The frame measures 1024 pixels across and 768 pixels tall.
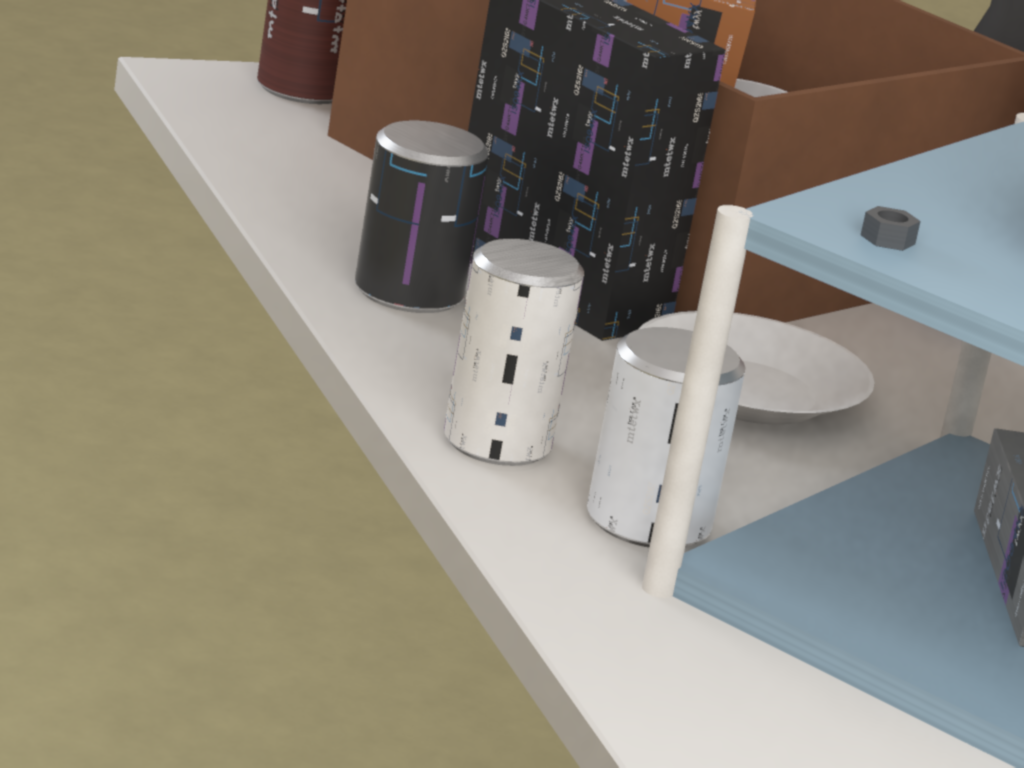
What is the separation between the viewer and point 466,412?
1.860 metres

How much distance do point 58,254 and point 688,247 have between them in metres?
2.548

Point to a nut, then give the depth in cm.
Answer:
(890,228), 164.5 cm

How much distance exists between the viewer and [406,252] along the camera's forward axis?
204.3cm

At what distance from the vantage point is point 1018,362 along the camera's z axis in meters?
1.575

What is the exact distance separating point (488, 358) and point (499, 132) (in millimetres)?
318

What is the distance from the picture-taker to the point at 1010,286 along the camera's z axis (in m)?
1.626

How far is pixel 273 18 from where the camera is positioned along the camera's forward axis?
7.871 feet

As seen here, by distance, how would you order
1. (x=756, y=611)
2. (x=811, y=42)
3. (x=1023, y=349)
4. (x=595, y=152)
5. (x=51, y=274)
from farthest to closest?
(x=51, y=274), (x=811, y=42), (x=595, y=152), (x=756, y=611), (x=1023, y=349)

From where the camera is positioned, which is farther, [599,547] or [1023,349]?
[599,547]

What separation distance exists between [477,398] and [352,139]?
20.76 inches

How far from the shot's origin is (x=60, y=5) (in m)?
5.589

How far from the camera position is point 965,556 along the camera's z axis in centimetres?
181.6

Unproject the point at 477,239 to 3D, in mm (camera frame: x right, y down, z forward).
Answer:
(-24, -99, 2152)

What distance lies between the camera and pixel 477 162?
203.4 centimetres

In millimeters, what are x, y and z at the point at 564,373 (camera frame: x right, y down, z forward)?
(31, -6, 1865)

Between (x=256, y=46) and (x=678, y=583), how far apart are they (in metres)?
3.918

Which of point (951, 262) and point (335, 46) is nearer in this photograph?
point (951, 262)
